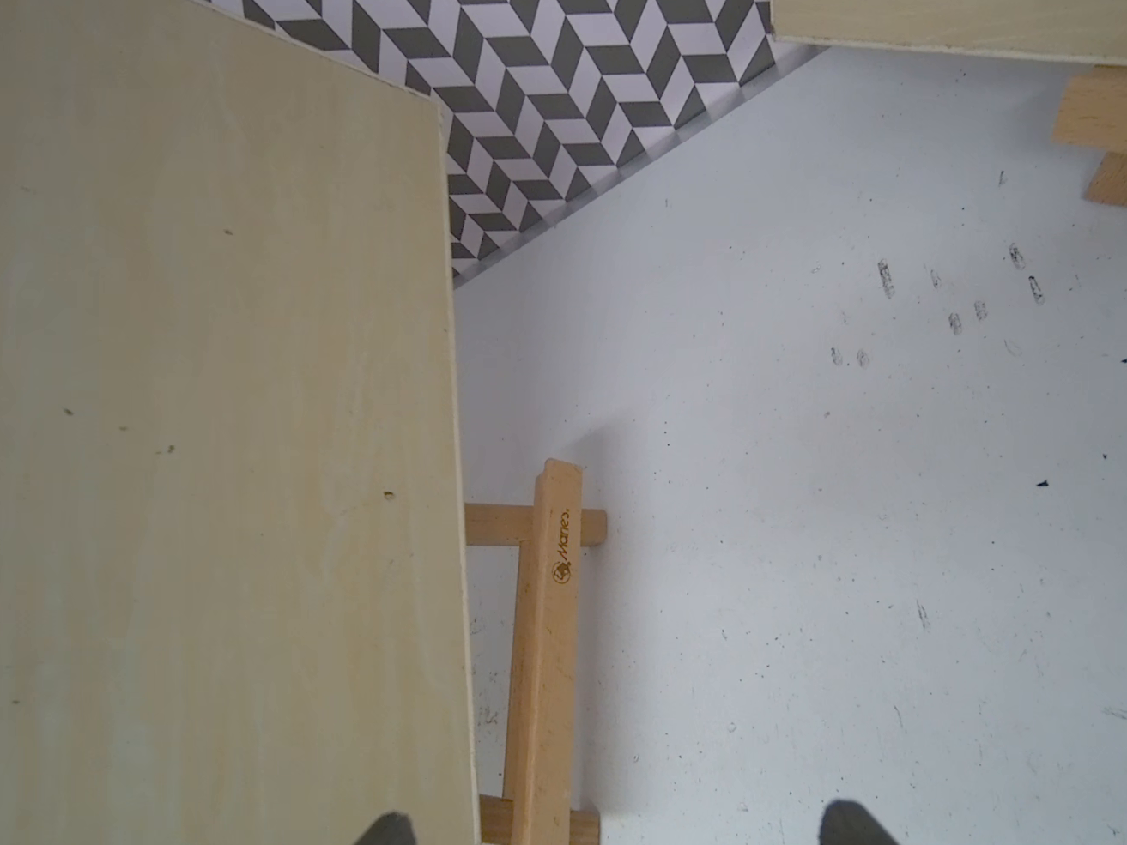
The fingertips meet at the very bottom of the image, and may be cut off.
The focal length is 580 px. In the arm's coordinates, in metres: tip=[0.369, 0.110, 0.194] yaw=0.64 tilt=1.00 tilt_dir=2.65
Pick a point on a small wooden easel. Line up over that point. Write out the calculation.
Small wooden easel: at (530, 820)
Going straight down, the gripper lands at: (821, 803)
Gap right in the image ≈ -0.118 m
Gap up in the image ≈ -0.009 m
Image right, in the arm's axes = (cos(yaw), sin(yaw)) = (cos(0.64), sin(0.64)) = (0.802, 0.597)
Image up, in the arm's axes = (-sin(yaw), cos(yaw)) = (-0.597, 0.802)
Move = gap right × image right + gap up × image up = -0.118 × (0.802, 0.597) + (-0.009) × (-0.597, 0.802) = (-0.089, -0.078) m
Target = tip + move = (0.369, 0.110) + (-0.089, -0.078) = (0.280, 0.032) m
Distance to move = √((-0.089)² + (-0.078)²) = 0.118 m
Lined up to begin with (within 0.02 m)? 0.118 ≥ 0.02, so no
